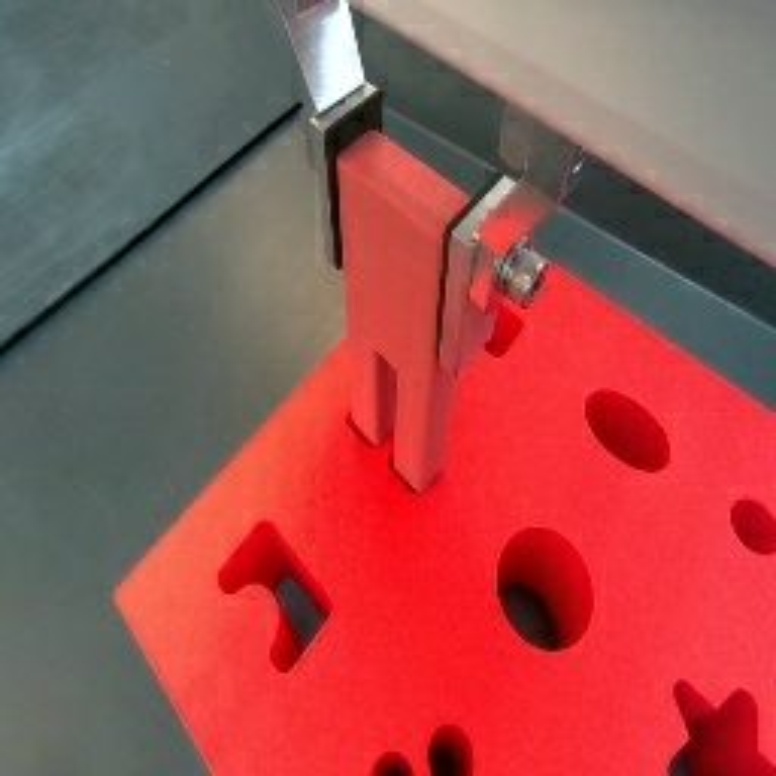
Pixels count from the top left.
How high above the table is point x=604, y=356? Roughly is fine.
Its height is 50 mm.
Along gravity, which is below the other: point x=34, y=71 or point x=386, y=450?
Point x=386, y=450 is lower.
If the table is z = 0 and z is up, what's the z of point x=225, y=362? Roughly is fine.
It's 0 mm up.
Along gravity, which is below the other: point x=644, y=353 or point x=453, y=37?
It's point x=644, y=353.
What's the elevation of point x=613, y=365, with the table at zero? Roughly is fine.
Its height is 50 mm.
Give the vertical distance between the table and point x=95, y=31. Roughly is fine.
Its height is 72 mm.
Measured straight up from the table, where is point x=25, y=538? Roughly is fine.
It's 0 mm up.
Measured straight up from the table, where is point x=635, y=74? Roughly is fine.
It's 193 mm up.
